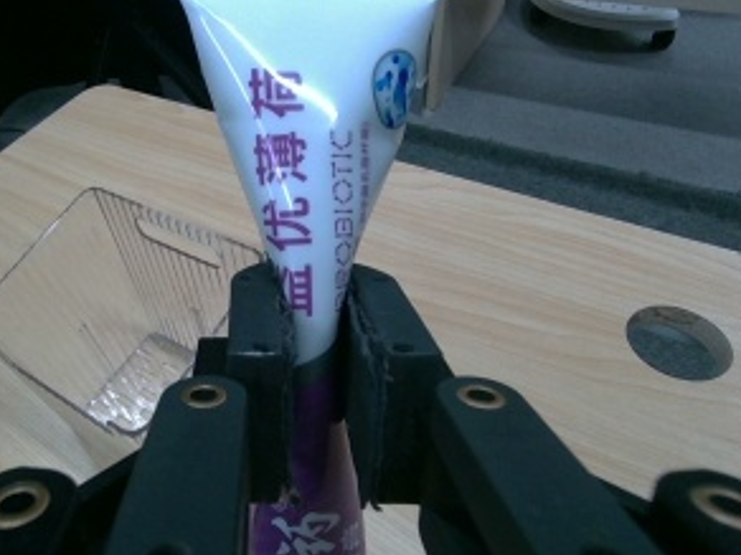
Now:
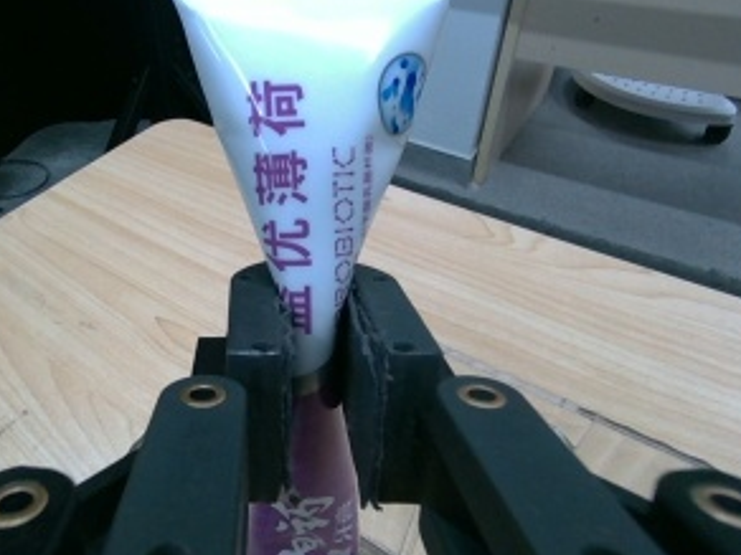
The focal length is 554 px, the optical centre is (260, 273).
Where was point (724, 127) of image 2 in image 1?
[669, 32]
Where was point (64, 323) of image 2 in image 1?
[15, 247]
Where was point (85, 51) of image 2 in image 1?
[51, 17]
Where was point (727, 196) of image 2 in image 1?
[665, 100]
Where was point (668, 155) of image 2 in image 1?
[614, 65]
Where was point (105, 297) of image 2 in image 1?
[44, 227]
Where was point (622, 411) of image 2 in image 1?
[380, 266]
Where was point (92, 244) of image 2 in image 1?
[35, 191]
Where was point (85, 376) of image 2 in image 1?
[29, 279]
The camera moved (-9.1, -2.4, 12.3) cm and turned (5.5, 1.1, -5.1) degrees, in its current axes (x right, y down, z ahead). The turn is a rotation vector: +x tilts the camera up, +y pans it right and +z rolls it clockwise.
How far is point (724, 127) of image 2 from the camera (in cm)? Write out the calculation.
Match in image 1: (669, 32)
Lens distortion: small
Corrected for the turn = (669, 32) rotated by (-5.5, -1.1, 5.1) degrees = (656, 130)
Parallax in x = 656 - 724 = -68 px
Pixels from centre = 656 - 260 = 396 px
Depth = (focal length × move right - pixels from centre × move ahead) / parallax = (554 × (-9.1) - 396 × 12.3) / (-68) = (-5041.4 - 4870.8) / (-68) = -9912.2 / (-68) = 145.8 cm
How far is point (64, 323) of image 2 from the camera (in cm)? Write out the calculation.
Match in image 1: (15, 247)
Lens distortion: small
Corrected for the turn = (15, 247) rotated by (-5.5, -1.1, 5.1) degrees = (4, 278)
Parallax in x = 4 - 64 = -60 px
Pixels from centre = 4 - 260 = -256 px
Depth = (focal length × move right - pixels from centre × move ahead) / parallax = (554 × (-9.1) - (-256) × 12.3) / (-60) = (-5041.4 - (-3148.8)) / (-60) = -1892.6 / (-60) = 31.5 cm
